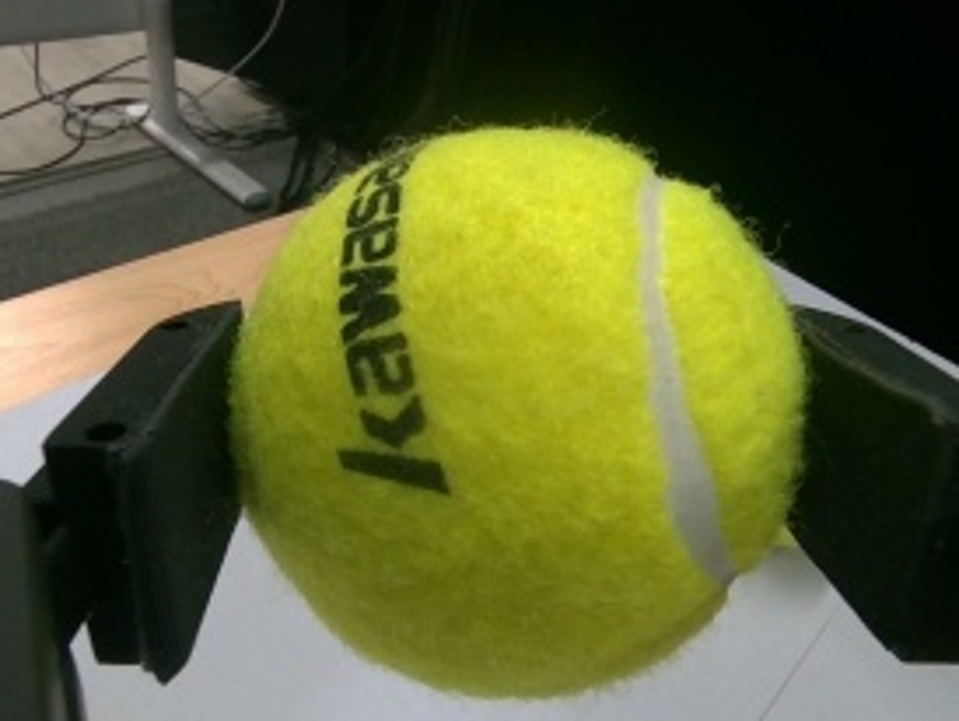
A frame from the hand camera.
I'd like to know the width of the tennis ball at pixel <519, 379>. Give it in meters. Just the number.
0.066
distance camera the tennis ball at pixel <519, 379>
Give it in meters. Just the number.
0.073
